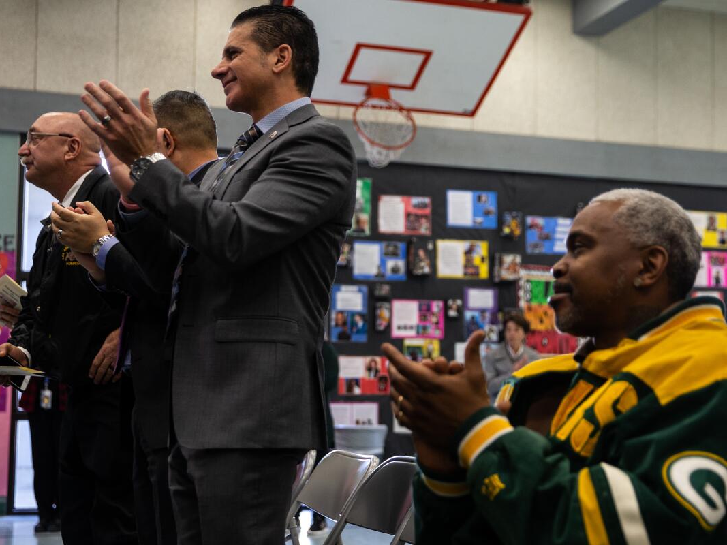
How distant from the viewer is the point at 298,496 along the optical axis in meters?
3.00

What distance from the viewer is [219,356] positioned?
1.81m

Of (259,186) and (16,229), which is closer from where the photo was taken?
(259,186)

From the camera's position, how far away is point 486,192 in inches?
314

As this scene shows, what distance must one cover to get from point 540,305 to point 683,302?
6.78 metres

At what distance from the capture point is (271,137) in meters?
1.97

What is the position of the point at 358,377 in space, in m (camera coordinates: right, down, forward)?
(-0.04, 0.92, 7.52)

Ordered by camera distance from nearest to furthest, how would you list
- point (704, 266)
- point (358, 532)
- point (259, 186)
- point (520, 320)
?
1. point (259, 186)
2. point (358, 532)
3. point (520, 320)
4. point (704, 266)

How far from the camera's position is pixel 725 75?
8742 mm

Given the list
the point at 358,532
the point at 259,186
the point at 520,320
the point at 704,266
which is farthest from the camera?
the point at 704,266

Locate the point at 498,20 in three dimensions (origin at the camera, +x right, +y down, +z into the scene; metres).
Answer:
(0.95, -1.77, 6.03)

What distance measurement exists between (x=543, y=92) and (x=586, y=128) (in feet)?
1.88

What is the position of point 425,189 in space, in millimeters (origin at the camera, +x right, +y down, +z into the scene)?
(563, -758, 7802)

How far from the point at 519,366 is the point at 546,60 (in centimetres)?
311

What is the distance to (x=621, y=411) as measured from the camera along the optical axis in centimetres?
123

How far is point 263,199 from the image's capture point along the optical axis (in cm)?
179

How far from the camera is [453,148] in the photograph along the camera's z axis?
7853 millimetres

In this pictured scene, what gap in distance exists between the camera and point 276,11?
213 cm

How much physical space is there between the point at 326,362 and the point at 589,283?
15.2 feet

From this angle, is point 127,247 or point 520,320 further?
point 520,320

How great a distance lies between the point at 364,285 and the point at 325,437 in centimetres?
568

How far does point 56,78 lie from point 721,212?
6322 mm

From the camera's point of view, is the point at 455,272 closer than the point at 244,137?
No
